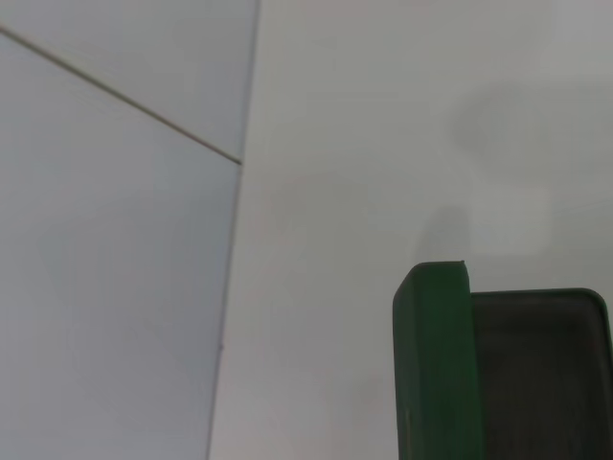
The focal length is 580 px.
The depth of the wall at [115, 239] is 34.1 centimetres.
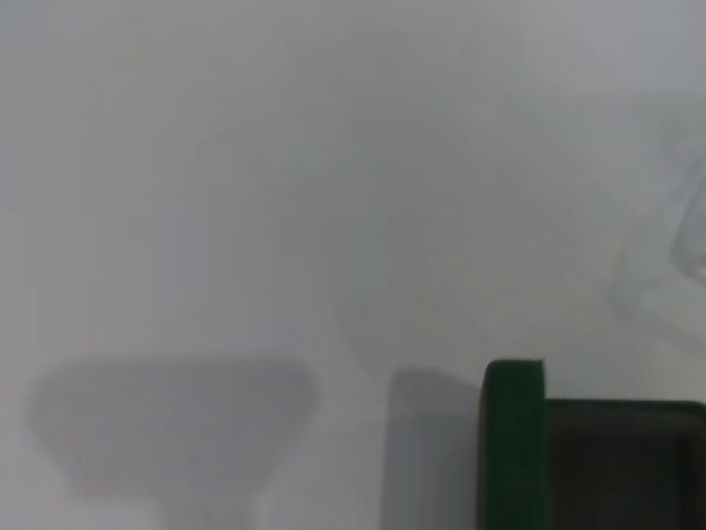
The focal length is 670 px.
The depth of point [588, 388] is 26.3 centimetres.
